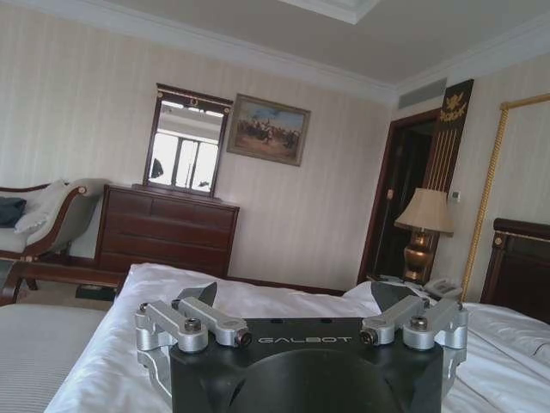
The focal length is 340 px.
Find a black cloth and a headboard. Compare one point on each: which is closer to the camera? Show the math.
Black cloth: pixel (12, 206), depth ≈ 266.5 cm
Headboard: pixel (518, 271), depth ≈ 198.0 cm
Compare the depths: 198.0 < 266.5
Answer: headboard
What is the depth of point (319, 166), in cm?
369.4
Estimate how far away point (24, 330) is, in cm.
116.4
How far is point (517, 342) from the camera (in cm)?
149.9
